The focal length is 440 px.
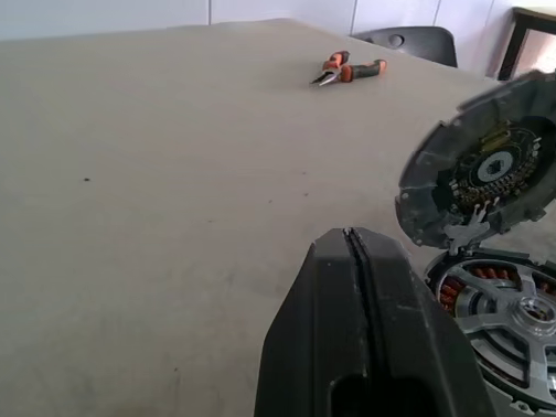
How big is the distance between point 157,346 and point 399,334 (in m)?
0.152

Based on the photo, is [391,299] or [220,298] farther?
[220,298]

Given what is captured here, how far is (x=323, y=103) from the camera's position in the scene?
1.541ft

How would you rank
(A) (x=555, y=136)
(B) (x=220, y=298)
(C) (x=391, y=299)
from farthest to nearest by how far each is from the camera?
(B) (x=220, y=298) → (A) (x=555, y=136) → (C) (x=391, y=299)

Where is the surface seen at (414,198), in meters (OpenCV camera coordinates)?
(0.056, -0.004, 0.176)

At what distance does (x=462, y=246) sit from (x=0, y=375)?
20.5 cm

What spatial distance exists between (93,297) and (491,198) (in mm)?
190

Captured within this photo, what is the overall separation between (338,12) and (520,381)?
0.950 metres

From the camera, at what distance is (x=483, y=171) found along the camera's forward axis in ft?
0.565

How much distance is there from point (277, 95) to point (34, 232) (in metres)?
0.299

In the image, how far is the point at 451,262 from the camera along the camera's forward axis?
0.660ft

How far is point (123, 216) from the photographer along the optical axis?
10.49 inches

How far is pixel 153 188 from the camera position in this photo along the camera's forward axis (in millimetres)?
296

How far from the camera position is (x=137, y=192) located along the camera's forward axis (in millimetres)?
289

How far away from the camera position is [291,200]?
0.295 metres

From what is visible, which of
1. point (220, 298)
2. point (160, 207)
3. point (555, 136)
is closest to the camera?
point (555, 136)

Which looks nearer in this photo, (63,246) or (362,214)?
(63,246)

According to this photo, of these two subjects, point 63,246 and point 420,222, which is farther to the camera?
point 63,246

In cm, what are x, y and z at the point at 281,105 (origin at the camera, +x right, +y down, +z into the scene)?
(0.4, -10.8, 45.1)

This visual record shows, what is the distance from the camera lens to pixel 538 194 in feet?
0.601

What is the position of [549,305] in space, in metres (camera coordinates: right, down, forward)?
(0.119, 0.043, 0.181)

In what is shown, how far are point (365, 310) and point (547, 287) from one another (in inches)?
6.78

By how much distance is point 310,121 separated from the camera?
0.419 meters
